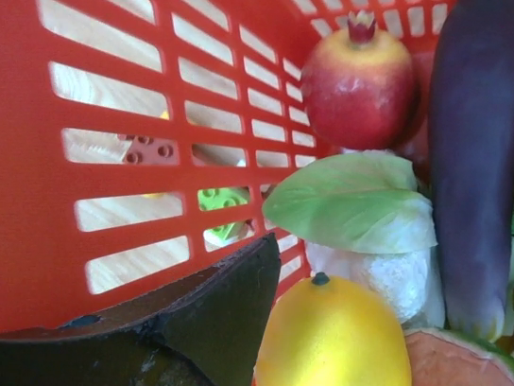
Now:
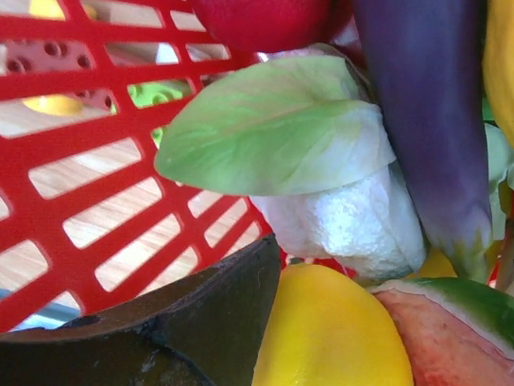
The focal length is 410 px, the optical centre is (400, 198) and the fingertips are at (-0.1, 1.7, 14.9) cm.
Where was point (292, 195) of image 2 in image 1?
[356, 252]
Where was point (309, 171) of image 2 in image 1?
[374, 236]
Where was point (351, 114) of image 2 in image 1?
[413, 202]
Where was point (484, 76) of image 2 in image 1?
out of view
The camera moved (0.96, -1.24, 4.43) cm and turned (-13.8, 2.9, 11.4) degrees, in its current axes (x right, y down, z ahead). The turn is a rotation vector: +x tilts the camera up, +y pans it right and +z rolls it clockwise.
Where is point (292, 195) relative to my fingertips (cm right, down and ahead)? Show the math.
Same point in image 1: (356, 252)
Lens distortion: small
Corrected for the turn = (356, 252) rotated by (13.8, -2.9, -11.4) degrees = (337, 163)
Parallax in x = 337 - 292 = 45 px
Pixels from centre = 337 - 400 = -63 px
Depth = (focal length * move right - pixels from centre * move ahead) / parallax = (410 * 0.96 - (-63) * 4.43) / 45 = (393.6 - (-279.09)) / 45 = 672.69 / 45 = 14.9 cm
Right of the camera = (x - centre x) * depth / focal length = (292 - 400) * 14.9 / 410 = -3.9 cm
Down from the camera = (y - centre y) * depth / focal length = (195 - 198) * 14.9 / 410 = -0.1 cm
From the fingertips = (right, down, depth) - fingertips = (-3.9, -0.1, 14.9) - (-0.1, 1.7, 14.9) = (-3.8, -1.8, 0.0) cm
Between the fingers? maybe
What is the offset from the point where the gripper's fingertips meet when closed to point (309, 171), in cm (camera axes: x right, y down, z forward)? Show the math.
Same point in image 1: (374, 236)
Lens distortion: small
Corrected for the turn = (374, 236) rotated by (13.8, -2.9, -11.4) degrees = (351, 144)
Parallax in x = 351 - 309 = 42 px
Pixels from centre = 351 - 400 = -49 px
Depth = (focal length * move right - pixels from centre * move ahead) / parallax = (410 * 0.96 - (-49) * 4.43) / 42 = (393.6 - (-217.07)) / 42 = 610.67 / 42 = 14.5 cm
Right of the camera = (x - centre x) * depth / focal length = (309 - 400) * 14.5 / 410 = -3.2 cm
Down from the camera = (y - centre y) * depth / focal length = (171 - 198) * 14.5 / 410 = -1.0 cm
From the fingertips = (right, down, depth) - fingertips = (-3.2, -1.0, 14.5) - (-0.1, 1.7, 14.9) = (-3.1, -2.7, -0.4) cm
Between the fingers? no
